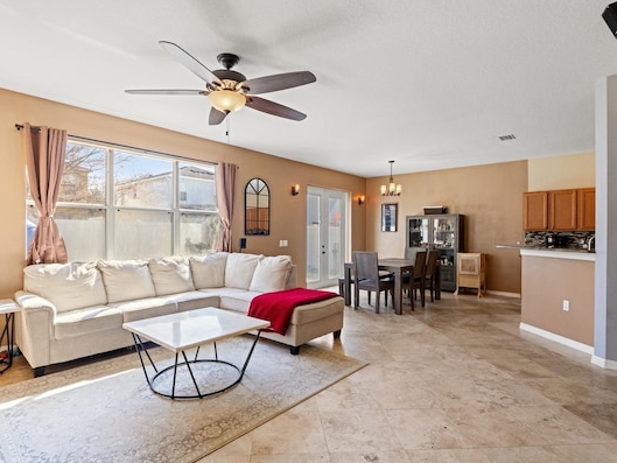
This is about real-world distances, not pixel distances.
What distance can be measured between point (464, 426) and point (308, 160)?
5.28 m

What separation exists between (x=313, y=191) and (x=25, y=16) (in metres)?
5.53

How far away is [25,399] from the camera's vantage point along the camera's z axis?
2.49 m

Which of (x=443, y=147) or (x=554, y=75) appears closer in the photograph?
(x=554, y=75)

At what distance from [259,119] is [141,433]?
348 centimetres

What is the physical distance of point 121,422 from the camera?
2215 mm

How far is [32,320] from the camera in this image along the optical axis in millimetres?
2811

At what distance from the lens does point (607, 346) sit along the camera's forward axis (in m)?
3.35

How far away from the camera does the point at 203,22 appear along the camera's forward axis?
234cm

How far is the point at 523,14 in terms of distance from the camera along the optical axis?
92.1 inches

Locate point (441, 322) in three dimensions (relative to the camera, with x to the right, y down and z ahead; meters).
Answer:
(1.83, 1.26, 4.92)

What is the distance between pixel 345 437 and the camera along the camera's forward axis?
214 cm

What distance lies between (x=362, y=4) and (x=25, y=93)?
11.4ft

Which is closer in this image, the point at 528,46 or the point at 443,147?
the point at 528,46

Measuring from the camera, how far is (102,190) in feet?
13.7

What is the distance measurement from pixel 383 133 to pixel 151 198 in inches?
131

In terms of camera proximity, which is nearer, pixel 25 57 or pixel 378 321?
pixel 25 57

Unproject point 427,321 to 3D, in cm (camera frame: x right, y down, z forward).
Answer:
(165, 126, 497)

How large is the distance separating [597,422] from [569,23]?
105 inches

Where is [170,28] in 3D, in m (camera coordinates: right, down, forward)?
(-0.96, -1.41, 2.40)

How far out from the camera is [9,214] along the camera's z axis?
3.37 meters

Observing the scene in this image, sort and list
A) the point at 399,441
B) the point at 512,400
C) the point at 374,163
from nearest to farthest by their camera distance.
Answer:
the point at 399,441 → the point at 512,400 → the point at 374,163

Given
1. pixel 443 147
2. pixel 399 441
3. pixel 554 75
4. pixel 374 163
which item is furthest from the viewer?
pixel 374 163
